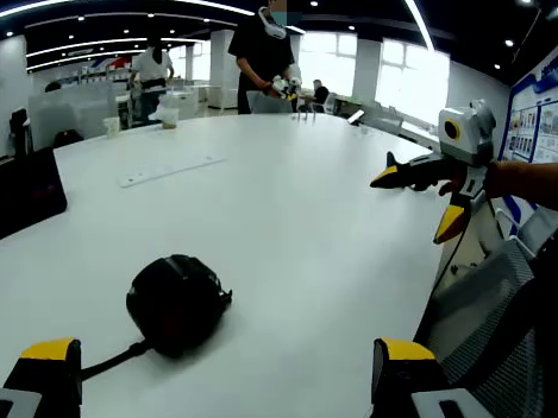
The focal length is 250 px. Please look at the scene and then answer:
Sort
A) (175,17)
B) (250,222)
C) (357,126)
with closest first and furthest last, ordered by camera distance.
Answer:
(250,222)
(357,126)
(175,17)

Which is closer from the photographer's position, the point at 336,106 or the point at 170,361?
the point at 170,361

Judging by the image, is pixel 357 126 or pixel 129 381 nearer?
pixel 129 381

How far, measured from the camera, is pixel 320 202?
0.53 metres

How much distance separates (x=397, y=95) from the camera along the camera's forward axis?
435.8 cm

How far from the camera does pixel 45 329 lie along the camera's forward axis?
0.544 ft

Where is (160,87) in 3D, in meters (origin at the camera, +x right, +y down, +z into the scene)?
(-1.322, -1.472, 2.463)

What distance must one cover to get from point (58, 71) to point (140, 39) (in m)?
2.36

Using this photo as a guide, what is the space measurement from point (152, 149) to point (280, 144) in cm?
44.8

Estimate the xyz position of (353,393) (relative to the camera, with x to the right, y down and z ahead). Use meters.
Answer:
(0.084, 0.177, 0.191)

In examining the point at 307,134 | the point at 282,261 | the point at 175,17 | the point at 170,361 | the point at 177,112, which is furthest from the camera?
the point at 175,17

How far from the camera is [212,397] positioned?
17.0 cm

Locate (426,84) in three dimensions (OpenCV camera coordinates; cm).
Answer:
(298.7, -242.1, 386.0)

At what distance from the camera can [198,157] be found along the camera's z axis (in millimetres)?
678

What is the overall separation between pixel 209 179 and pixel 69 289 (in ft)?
1.26

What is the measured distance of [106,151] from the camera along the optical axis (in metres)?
0.68

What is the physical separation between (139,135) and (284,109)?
1.09 meters

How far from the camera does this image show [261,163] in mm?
695

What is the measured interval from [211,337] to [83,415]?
0.524 ft

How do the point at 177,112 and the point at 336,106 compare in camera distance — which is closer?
the point at 177,112

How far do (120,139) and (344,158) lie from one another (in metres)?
0.84

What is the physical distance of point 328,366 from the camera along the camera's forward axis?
0.716ft

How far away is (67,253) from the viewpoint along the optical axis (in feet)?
0.91
